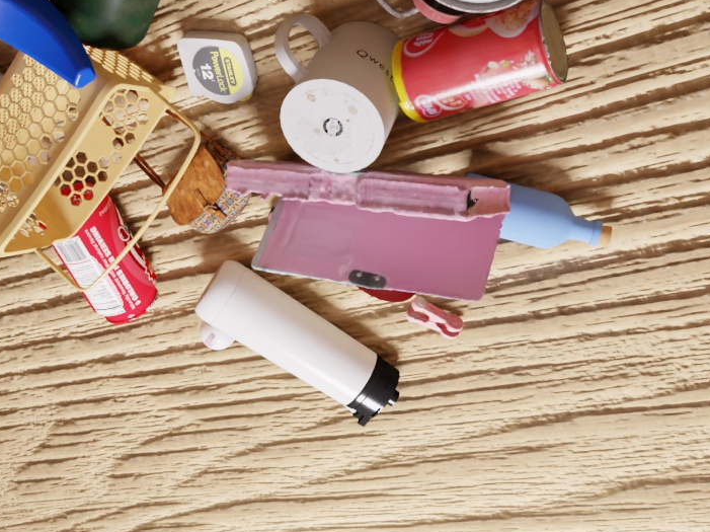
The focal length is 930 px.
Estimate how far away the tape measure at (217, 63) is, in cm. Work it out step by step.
Edges: (182, 67), (256, 67)
Physical size ≈ 6.5 cm
Apparent size = 256 − 182 = 74 px
Distance = focal length × physical size / apparent size = 930 × 6.5 / 74 = 81.7 cm
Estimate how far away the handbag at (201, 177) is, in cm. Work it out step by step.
Edges: (134, 159), (247, 202)
Physical size ≈ 11.4 cm
Apparent size = √((247 − 134)² + (202 − 159)²) = 121 px
Distance = focal length × physical size / apparent size = 930 × 11.4 / 121 = 87.6 cm
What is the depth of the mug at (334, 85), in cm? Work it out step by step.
Edges: (346, 23), (346, 173)
Physical size ≈ 11.9 cm
Apparent size = 173 − 23 = 150 px
Distance = focal length × physical size / apparent size = 930 × 11.9 / 150 = 73.8 cm
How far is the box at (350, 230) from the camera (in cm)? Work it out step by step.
Edges: (225, 186), (510, 209)
Physical size ≈ 24.1 cm
Apparent size = √((510 − 225)² + (209 − 186)²) = 286 px
Distance = focal length × physical size / apparent size = 930 × 24.1 / 286 = 78.4 cm
